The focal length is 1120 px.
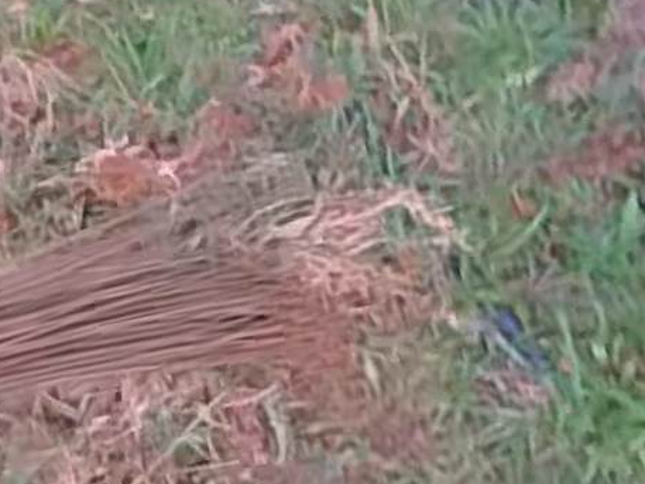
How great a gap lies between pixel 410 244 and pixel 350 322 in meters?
0.088

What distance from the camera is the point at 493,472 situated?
3.268 ft

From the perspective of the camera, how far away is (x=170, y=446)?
0.888 meters

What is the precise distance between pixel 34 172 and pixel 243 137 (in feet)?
0.648

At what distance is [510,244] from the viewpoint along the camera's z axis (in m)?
1.030

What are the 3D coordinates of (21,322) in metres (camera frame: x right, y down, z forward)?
(-0.185, 0.050, 0.673)

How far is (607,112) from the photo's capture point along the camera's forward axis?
1.131 metres

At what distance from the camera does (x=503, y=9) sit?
3.926 ft

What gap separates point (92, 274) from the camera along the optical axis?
0.749m

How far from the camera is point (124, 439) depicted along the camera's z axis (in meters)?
0.884

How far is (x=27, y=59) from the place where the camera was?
3.420 feet

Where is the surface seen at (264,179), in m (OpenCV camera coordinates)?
(-0.053, -0.055, 0.992)

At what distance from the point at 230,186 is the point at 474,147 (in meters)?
0.250

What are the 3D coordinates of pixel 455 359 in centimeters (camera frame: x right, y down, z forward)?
(10.8, 10.1, 102.1)

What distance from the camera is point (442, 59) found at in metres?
1.152
